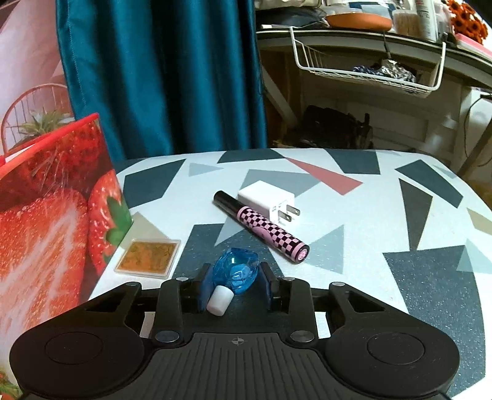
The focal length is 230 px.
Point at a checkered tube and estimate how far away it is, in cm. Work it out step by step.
Location: (261, 226)
Endpoints: (255, 234), (265, 218)
Apparent size = sqrt((265 - 255)^2 + (234 - 218)^2) = 19 px
Physical size: about 1.8 cm
Depth = focal length * physical size / apparent size = 230 * 1.8 / 19 = 21.8 cm
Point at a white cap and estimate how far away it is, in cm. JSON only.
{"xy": [219, 300], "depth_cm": 12.2}
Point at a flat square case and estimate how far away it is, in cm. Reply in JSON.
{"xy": [148, 255], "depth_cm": 20.5}
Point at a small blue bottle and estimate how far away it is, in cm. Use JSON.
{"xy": [235, 275], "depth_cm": 13.1}
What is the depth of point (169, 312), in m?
0.068
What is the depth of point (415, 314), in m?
0.119
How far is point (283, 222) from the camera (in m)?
0.227
